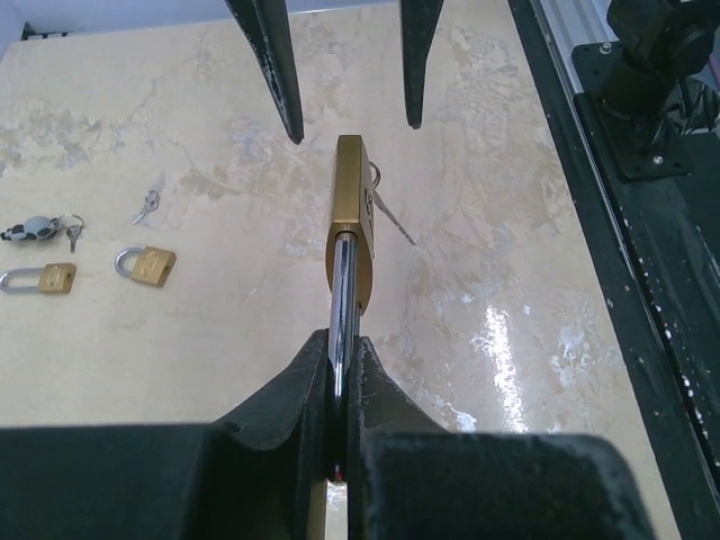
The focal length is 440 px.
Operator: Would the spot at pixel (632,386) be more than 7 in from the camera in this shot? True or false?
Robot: true
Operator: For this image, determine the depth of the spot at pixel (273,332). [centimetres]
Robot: 40.1 cm
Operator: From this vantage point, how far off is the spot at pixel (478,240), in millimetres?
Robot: 429 mm
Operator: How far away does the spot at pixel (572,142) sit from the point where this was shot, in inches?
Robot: 18.8 in
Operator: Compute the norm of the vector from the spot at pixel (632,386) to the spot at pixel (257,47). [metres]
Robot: 0.374 m
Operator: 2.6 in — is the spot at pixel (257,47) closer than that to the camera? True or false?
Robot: false
